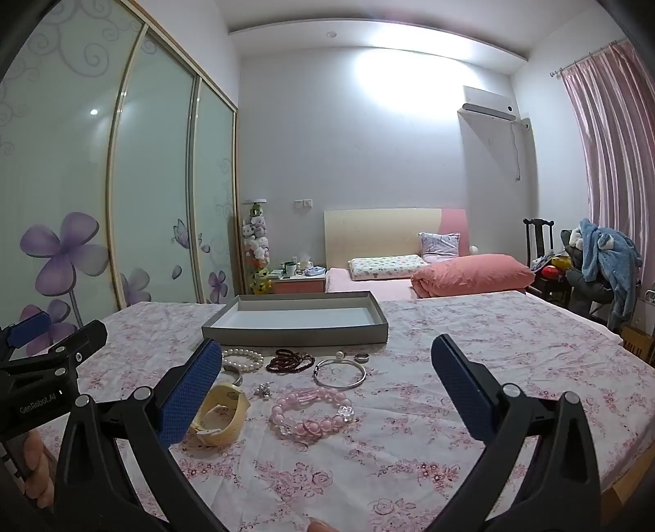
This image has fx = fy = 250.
Prompt: Camera distance of the empty grey tray at column 295, row 334? Roughly is fine. Write numbers in words.
Response: thirty-nine centimetres

Prompt: I need to know which of pixel column 491, row 94 and the cream watch at column 221, row 413 is farther from the camera.
Response: pixel column 491, row 94

Prompt: For the log: distance between the empty grey tray at column 295, row 334 and pixel column 491, row 94? Roughly is fine. Write numbers in words.
Response: three hundred twenty-eight centimetres

Prompt: Find the distance between pixel column 280, row 95 and the camera. Roughly is fine. Write numbers in words.
Response: two hundred twenty-four centimetres

Prompt: What's the depth to pixel column 307, row 401? Roughly is fine. Write numbers in words.
Response: twenty-six centimetres

Prompt: Taking pixel column 431, row 454 as the reference, how far behind it is pixel column 527, row 184 in depth? Roughly is fine. Write numbers in words.
Response: two hundred ten centimetres

Prompt: Give the depth of pixel column 457, row 113 relative to the camera. Roughly is fine. Write numbers in words.
Response: two hundred nineteen centimetres

